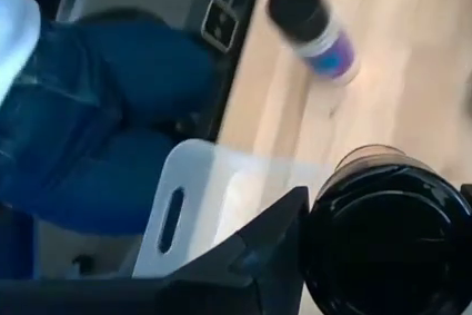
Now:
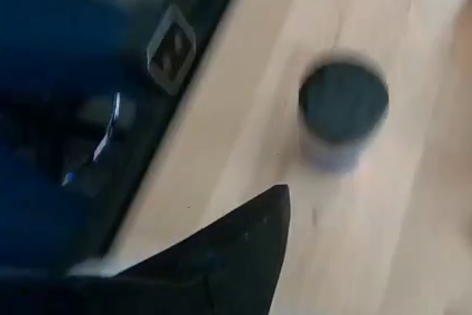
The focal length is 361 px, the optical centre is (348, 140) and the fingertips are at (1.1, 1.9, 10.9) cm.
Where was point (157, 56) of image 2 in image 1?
[208, 27]
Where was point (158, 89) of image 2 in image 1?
[216, 51]
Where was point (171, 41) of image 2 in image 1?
[217, 18]
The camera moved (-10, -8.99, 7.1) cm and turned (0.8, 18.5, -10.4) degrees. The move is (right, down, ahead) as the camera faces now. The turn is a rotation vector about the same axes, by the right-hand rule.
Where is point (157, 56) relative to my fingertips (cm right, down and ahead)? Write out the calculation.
Match in image 1: (208, 27)
Lens distortion: small
Corrected for the turn = (208, 27) rotated by (-0.8, -18.5, 10.4) degrees = (80, -29)
Disparity in y = -29 - 56 = -85 px
Pixels from centre = -29 - 140 = -169 px
Depth = (focal length · move down - pixels from centre · move ahead) / disparity = (361 · (-8.99) - (-169) · 7.1) / (-85) = (-3245.39 - (-1199.9)) / (-85) = -2045.49 / (-85) = 24.1 cm
Right of the camera ≈ -12.9 cm
Down from the camera ≈ -5.7 cm
Offset = (right, down, depth) - fingertips = (-12.9, -5.7, 24.1) - (1.1, 1.9, 10.9) = (-14.0, -7.6, 13.2) cm
Would closing now pinch that exact spot? no
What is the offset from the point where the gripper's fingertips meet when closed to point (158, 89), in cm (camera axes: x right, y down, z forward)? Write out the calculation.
Match in image 1: (216, 51)
Lens distortion: small
Corrected for the turn = (216, 51) rotated by (-0.8, -18.5, 10.4) degrees = (85, 2)
Disparity in y = 2 - 89 = -87 px
Pixels from centre = 2 - 140 = -138 px
Depth = (focal length · move down - pixels from centre · move ahead) / disparity = (361 · (-8.99) - (-138) · 7.1) / (-87) = (-3245.39 - (-979.8)) / (-87) = -2265.59 / (-87) = 26.0 cm
Right of the camera = (x - centre x) · depth / focal length = (158 - 348) · 26.0 / 361 = -13.7 cm
Down from the camera = (y - centre y) · depth / focal length = (89 - 140) · 26.0 / 361 = -3.7 cm
Offset = (right, down, depth) - fingertips = (-13.7, -3.7, 26.0) - (1.1, 1.9, 10.9) = (-14.8, -5.6, 15.1) cm
Would closing now pinch that exact spot? no
